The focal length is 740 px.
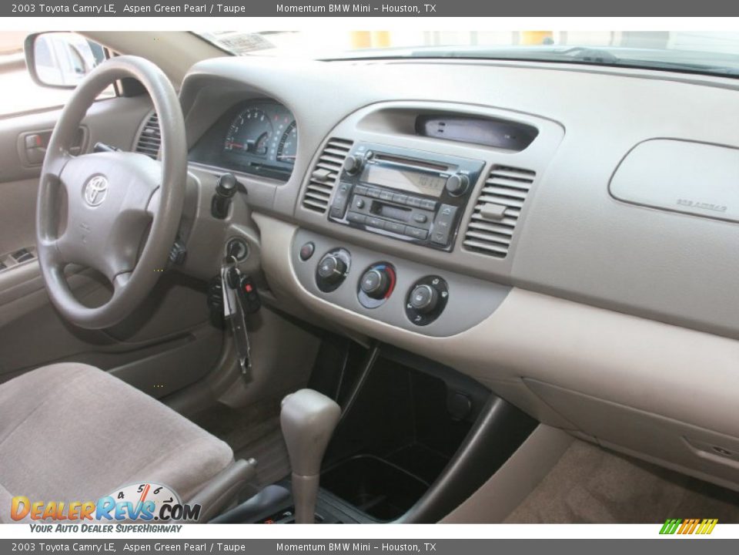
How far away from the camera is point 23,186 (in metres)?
2.13

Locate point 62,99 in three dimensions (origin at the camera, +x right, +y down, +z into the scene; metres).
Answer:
(-0.96, -0.55, 2.32)

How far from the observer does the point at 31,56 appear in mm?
2307

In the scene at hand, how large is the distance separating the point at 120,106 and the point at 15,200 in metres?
0.40

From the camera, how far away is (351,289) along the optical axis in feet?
4.99

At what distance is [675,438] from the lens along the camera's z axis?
4.08 feet

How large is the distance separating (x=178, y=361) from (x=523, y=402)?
1114mm

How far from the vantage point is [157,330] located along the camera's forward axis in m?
2.10

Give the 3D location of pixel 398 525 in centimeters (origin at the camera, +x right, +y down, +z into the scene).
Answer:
(6, 50, 151)

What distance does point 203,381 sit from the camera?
225 centimetres

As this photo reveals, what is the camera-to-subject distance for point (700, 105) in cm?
117

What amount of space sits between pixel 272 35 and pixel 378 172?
0.66 metres

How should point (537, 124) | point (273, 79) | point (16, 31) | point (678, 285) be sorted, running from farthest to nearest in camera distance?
point (16, 31), point (273, 79), point (537, 124), point (678, 285)

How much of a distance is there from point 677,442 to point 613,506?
2.06ft

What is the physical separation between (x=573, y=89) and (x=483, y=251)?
1.09 feet

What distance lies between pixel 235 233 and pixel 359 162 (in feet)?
1.22

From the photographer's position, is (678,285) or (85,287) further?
(85,287)

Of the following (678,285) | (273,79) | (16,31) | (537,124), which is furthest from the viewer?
(16,31)

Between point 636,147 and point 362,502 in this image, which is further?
point 362,502

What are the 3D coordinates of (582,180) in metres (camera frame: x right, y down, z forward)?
(0.34, -0.15, 1.18)

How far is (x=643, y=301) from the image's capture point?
1100mm

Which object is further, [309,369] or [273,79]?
[309,369]

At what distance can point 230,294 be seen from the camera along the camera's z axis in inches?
63.9
